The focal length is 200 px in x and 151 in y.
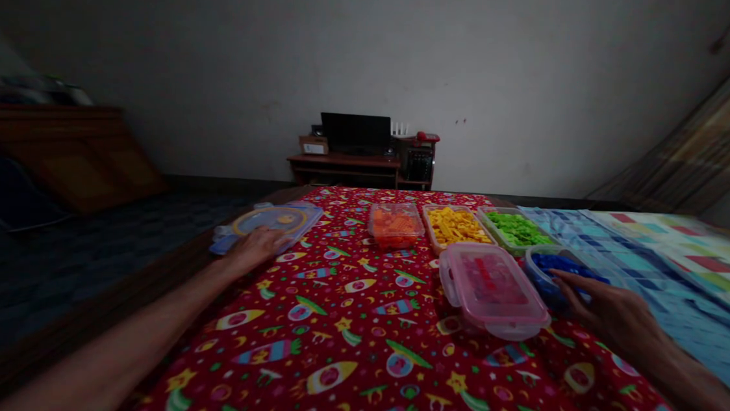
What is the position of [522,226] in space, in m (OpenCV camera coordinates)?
(0.425, 0.074, 0.475)

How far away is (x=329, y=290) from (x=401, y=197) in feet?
1.620

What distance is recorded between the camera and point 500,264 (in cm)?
31.3

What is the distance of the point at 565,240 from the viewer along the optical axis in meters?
0.833

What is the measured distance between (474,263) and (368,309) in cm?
20.3

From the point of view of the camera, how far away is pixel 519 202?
1.862m

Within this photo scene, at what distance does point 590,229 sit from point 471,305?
1.334 meters

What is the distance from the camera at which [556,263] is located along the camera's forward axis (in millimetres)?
312

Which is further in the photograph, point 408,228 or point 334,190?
point 334,190

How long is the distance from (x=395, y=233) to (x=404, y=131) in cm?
149.5

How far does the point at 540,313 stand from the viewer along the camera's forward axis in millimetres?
233

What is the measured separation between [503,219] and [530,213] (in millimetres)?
808

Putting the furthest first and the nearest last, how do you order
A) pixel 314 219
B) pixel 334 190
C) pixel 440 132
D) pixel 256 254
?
pixel 440 132 → pixel 334 190 → pixel 314 219 → pixel 256 254

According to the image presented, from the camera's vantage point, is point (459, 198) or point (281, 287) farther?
point (459, 198)

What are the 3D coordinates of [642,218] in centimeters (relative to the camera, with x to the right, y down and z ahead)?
(186.0, 11.1, 98.0)

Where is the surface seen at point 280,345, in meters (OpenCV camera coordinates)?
(-0.109, 0.247, 0.302)

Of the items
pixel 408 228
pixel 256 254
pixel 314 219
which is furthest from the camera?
pixel 314 219

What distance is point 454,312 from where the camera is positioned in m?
0.304

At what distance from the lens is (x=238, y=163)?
186.2 cm

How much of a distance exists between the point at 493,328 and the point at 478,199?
2.116ft

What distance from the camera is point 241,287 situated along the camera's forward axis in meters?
0.407

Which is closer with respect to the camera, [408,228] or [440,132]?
[408,228]

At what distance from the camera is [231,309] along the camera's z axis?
0.370m
